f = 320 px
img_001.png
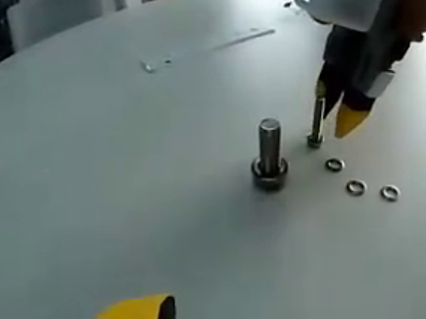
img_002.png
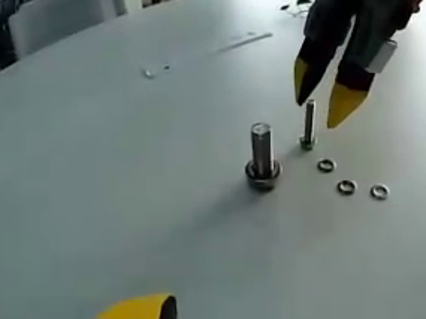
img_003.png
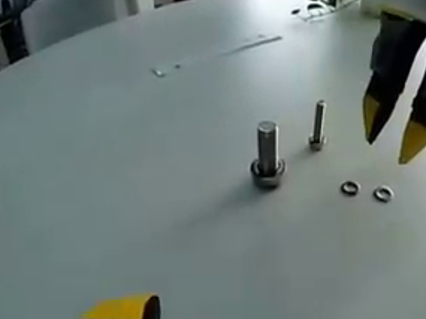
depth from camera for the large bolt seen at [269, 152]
~0.290 m.
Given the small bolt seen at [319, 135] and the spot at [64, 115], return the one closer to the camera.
The small bolt seen at [319, 135].
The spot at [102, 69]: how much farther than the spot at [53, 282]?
~0.381 m.
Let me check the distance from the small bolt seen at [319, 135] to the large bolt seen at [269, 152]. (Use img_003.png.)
~0.083 m.
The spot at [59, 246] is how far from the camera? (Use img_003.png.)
~0.286 m.
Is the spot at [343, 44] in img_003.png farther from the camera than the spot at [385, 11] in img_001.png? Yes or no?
Yes.
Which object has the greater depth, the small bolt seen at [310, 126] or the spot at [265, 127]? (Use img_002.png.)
The small bolt seen at [310, 126].
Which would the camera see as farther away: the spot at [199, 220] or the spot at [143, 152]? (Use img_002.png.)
The spot at [143, 152].
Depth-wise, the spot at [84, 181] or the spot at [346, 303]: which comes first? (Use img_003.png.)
The spot at [346, 303].
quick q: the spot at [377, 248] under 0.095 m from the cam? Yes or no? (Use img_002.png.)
No.
